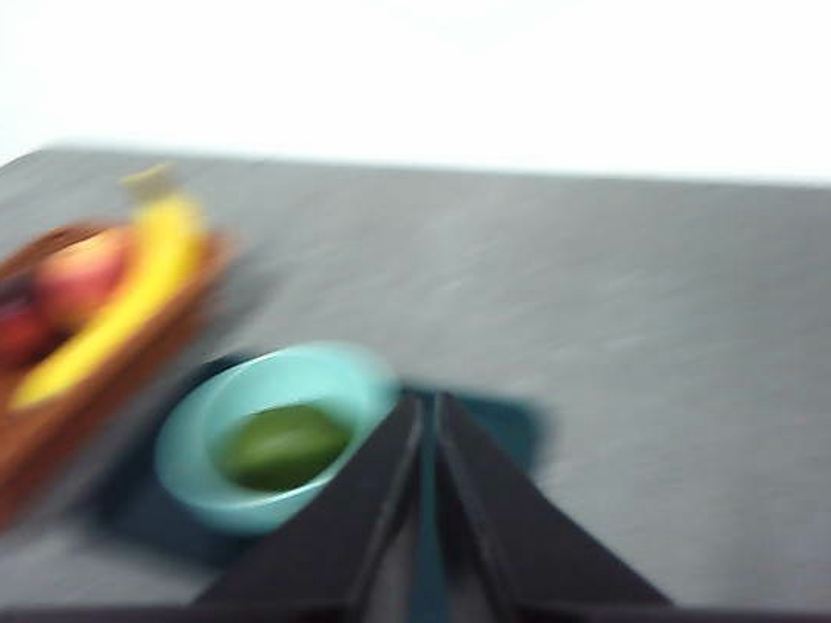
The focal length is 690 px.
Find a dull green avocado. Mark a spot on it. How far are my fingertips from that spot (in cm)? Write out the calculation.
Where the fingertips would meet: pixel (429, 417), depth ≈ 12.3 cm
Dull green avocado: pixel (284, 446), depth ≈ 39.8 cm
Forward = object depth - fingertip depth = 39.8 - 12.3 = 27.5 cm
Right of the fingertips ≈ -8.1 cm
Down from the fingertips ≈ 8.2 cm
Distance = √(forward² + right² + down²) = √(27.5² + (-8.1)² + 8.2²) = 29.8 cm
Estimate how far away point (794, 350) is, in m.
0.49
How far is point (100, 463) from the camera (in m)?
0.47
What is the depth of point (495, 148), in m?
0.78
